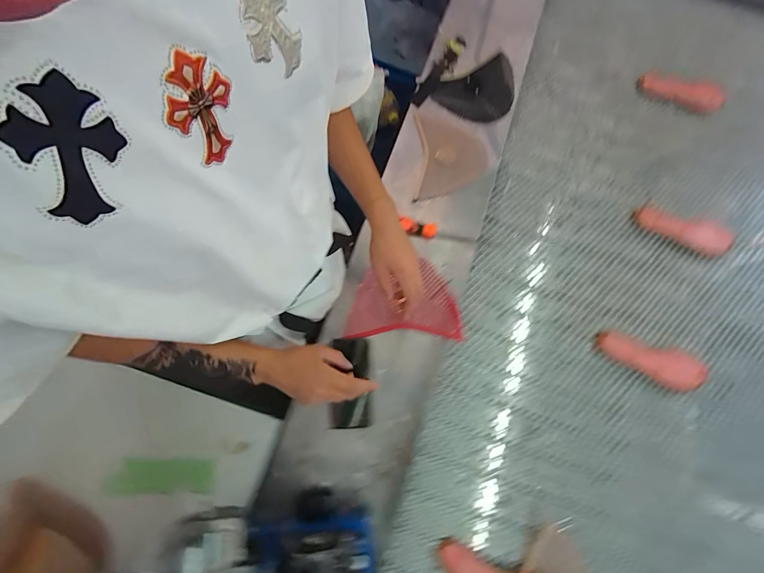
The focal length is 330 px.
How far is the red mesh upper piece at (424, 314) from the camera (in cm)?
67.4
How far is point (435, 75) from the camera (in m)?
0.802
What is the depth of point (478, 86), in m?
0.790
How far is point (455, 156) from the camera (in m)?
0.755
